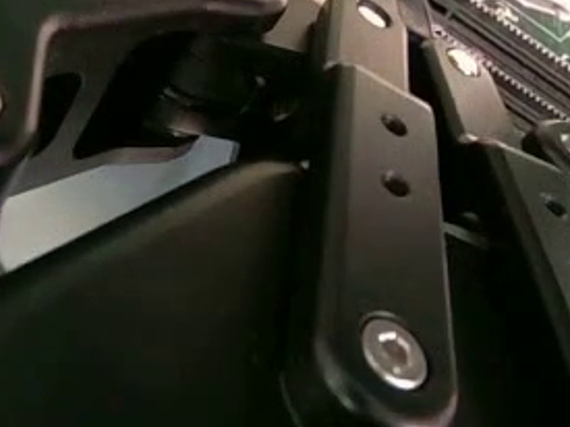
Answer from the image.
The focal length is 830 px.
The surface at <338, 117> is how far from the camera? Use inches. Approximately 3.7 inches.
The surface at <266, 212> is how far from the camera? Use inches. Approximately 3.4 inches.
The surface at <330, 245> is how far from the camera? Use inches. Approximately 3.0 inches.
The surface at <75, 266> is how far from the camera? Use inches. Approximately 2.8 inches.
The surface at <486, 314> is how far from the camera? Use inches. Approximately 3.6 inches.
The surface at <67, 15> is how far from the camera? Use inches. Approximately 3.5 inches.
